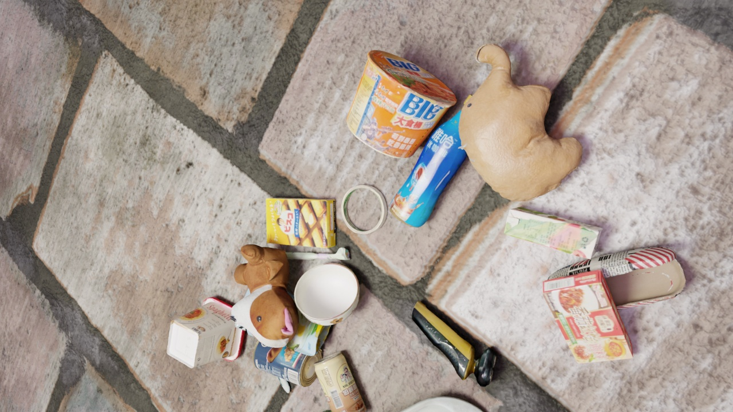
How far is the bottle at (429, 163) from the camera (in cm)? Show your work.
Edges: (460, 112), (396, 217)
Actual size ≈ 19.2 cm
Size in pixels = √((460 − 396)² + (217 − 112)²) = 123 px
Focal length ≈ 530 px
Depth = focal length × actual size / size in pixels = 530 × 19.2 / 123 = 82.7 cm
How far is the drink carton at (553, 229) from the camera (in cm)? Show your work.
Edges: (506, 220), (597, 243)
Actual size ≈ 13.4 cm
Size in pixels = √((597 − 506)² + (243 − 220)²) = 94 px
Depth = focal length × actual size / size in pixels = 530 × 13.4 / 94 = 75.6 cm
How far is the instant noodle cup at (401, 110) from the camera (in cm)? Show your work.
Edges: (367, 56), (456, 101)
Actual size ≈ 15.4 cm
Size in pixels = √((456 − 367)² + (101 − 56)²) = 100 px
Depth = focal length × actual size / size in pixels = 530 × 15.4 / 100 = 81.6 cm
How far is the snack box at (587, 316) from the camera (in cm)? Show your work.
Edges: (569, 275), (604, 361)
Actual size ≈ 12.5 cm
Size in pixels = √((604 − 569)² + (361 − 275)²) = 93 px
Depth = focal length × actual size / size in pixels = 530 × 12.5 / 93 = 71.2 cm
